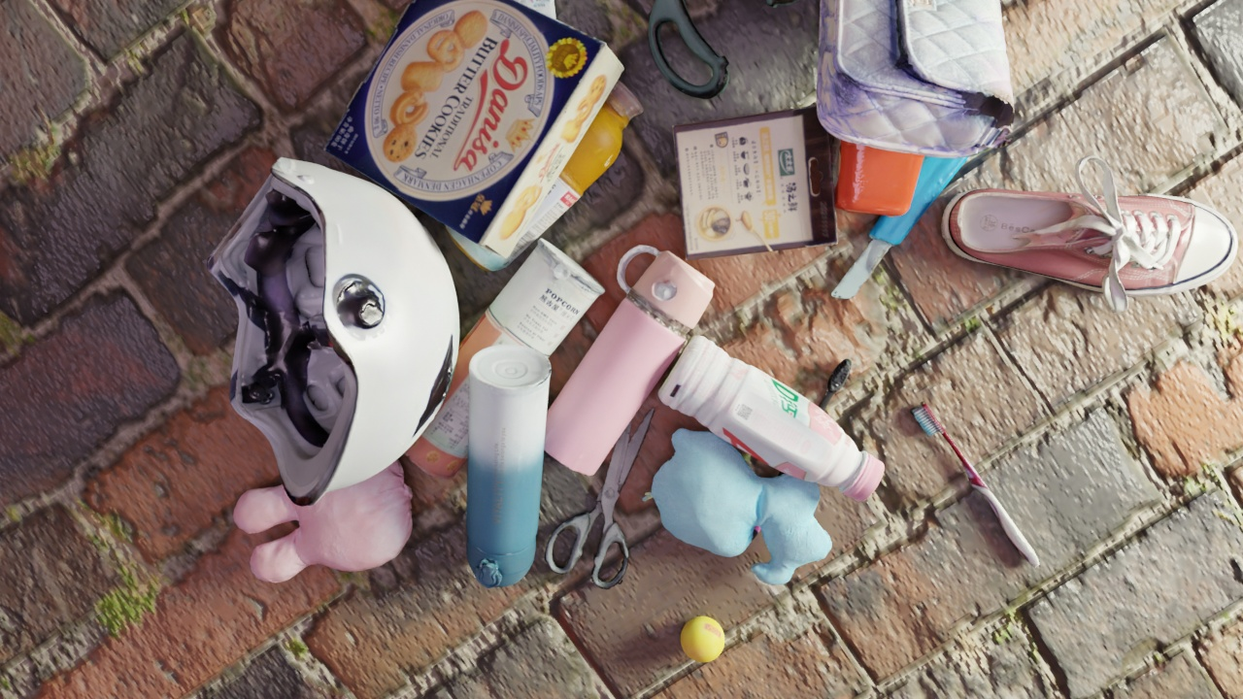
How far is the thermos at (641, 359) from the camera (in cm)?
76.8
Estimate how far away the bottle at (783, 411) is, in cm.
76.1
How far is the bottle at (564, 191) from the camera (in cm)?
74.4
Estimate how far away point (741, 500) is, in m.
0.765
